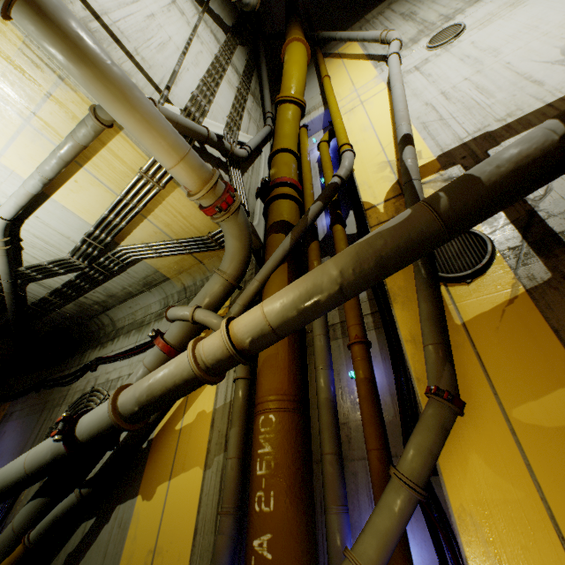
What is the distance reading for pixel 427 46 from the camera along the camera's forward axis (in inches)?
270

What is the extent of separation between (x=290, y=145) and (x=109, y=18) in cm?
464

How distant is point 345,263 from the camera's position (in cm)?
290

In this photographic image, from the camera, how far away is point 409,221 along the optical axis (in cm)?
274

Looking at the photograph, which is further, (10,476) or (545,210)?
(10,476)

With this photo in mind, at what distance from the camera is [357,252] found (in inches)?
113

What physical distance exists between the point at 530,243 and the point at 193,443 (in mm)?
5140

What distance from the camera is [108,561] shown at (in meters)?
3.94

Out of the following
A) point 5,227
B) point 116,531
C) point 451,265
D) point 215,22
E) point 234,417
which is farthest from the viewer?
point 215,22

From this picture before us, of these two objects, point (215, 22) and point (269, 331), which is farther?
point (215, 22)

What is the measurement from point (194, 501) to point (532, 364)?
422 cm

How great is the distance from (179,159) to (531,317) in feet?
15.1

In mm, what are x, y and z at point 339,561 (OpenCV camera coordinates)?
(529, 2594, 2623)

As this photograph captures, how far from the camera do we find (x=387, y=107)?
6.49 m

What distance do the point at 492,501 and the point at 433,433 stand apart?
642mm

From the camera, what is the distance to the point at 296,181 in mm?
6801

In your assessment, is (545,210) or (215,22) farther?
(215,22)

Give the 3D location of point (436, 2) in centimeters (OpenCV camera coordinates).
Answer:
(445, -810, 816)

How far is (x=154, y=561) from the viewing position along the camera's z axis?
3564 mm

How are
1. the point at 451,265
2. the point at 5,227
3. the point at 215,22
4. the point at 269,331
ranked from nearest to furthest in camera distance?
the point at 269,331 → the point at 451,265 → the point at 5,227 → the point at 215,22

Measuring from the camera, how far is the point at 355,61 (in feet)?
29.9

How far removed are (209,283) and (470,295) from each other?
392 cm

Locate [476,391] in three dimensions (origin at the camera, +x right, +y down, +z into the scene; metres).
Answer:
(1.87, 1.05, 2.72)
